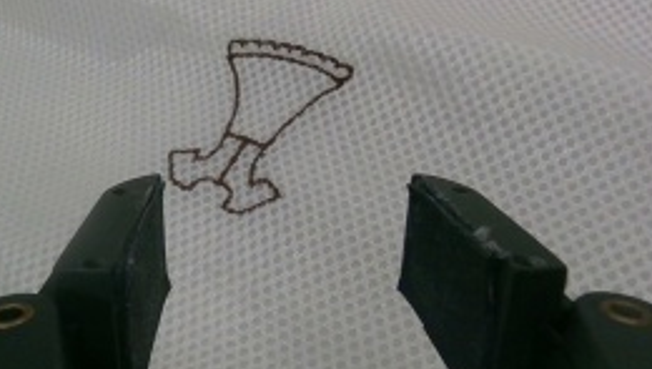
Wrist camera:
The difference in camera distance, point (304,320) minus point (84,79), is -6.2 centimetres.
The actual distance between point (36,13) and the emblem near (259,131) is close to 14.0 centimetres.
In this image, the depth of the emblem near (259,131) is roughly 20.3 centimetres.
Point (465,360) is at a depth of 8.3 centimetres.
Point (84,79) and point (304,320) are 14.6 centimetres apart.
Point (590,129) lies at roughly 19.0 centimetres from the camera.
